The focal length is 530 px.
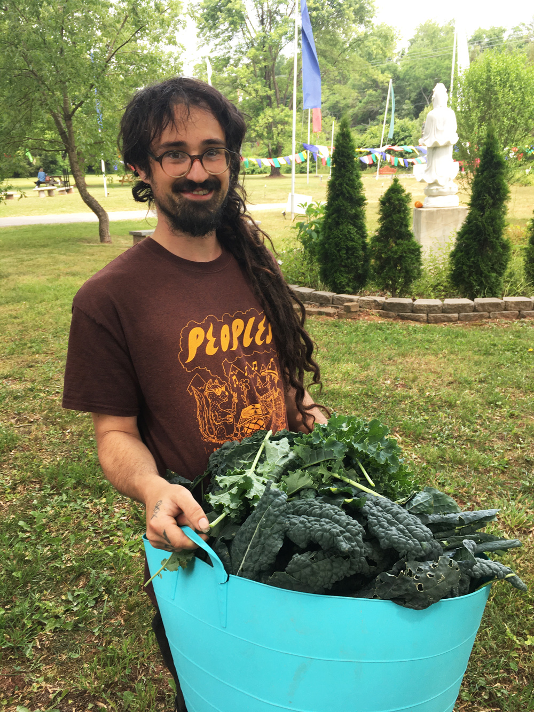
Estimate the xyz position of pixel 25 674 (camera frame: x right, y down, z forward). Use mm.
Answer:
(-1068, 1412, 2330)

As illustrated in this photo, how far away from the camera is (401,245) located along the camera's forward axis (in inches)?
293

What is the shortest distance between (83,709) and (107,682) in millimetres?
133

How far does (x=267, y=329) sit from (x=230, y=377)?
0.83 ft

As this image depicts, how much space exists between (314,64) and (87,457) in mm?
10305

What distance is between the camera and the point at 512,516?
318 centimetres

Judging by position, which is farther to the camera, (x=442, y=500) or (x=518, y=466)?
(x=518, y=466)

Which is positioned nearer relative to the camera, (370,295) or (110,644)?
(110,644)

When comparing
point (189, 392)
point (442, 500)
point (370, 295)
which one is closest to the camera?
point (442, 500)

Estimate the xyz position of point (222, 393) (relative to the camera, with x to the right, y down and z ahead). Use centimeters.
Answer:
(-13, 11, 153)

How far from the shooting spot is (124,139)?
163 cm

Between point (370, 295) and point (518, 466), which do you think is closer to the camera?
point (518, 466)

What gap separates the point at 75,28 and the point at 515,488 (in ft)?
40.3

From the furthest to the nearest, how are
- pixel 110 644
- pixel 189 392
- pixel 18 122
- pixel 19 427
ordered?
pixel 18 122 → pixel 19 427 → pixel 110 644 → pixel 189 392

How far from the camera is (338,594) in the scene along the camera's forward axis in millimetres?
1013

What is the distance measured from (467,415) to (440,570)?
3825 millimetres

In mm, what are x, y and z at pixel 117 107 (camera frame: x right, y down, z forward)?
(-3544, -5875, 12445)

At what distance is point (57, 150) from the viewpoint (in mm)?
12977

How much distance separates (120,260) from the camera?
1514 millimetres

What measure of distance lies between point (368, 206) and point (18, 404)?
65.8 feet

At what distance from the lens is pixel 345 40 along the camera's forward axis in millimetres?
41156

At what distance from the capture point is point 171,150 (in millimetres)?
1502

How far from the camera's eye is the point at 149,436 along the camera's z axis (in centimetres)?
157
